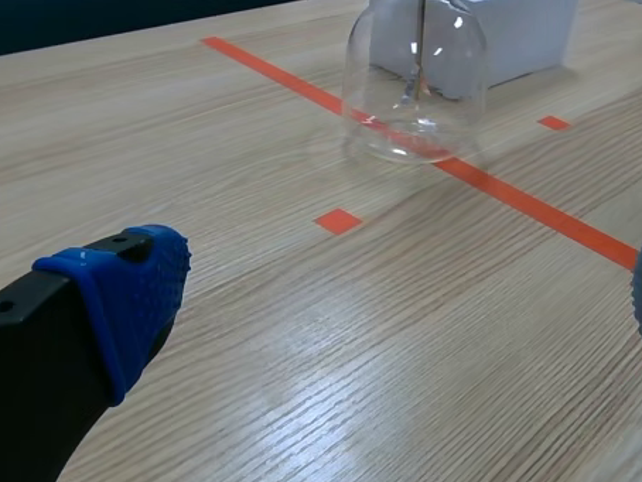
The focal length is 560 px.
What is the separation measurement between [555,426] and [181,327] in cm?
16.1

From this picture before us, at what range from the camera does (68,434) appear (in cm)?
8.5

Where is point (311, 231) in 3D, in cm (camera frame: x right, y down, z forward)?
(-0.5, -0.5, 30.7)

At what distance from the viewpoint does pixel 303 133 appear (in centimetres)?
40.2

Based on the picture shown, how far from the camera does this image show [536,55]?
19.58 inches

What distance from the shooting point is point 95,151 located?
37.8 cm

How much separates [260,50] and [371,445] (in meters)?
0.439

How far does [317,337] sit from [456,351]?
6.1 cm

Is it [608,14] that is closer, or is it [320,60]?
[320,60]

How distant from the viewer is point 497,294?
0.266m

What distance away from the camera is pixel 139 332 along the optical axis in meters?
0.102

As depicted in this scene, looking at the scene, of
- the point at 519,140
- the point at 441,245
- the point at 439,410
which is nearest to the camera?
the point at 439,410

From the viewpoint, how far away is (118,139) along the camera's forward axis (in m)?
0.392

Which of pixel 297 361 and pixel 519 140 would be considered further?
pixel 519 140

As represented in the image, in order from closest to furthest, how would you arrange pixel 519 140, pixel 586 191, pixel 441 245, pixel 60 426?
1. pixel 60 426
2. pixel 441 245
3. pixel 586 191
4. pixel 519 140

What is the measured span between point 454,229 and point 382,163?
0.082m

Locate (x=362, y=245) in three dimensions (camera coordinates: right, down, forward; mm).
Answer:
(23, 2, 298)

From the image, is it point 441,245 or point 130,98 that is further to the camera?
point 130,98

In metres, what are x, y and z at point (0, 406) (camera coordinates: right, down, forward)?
(-0.040, 0.021, 0.071)

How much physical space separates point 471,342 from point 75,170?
0.265 meters

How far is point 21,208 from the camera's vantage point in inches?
12.71

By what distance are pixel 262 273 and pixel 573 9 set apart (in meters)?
0.409

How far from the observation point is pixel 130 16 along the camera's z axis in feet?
2.089
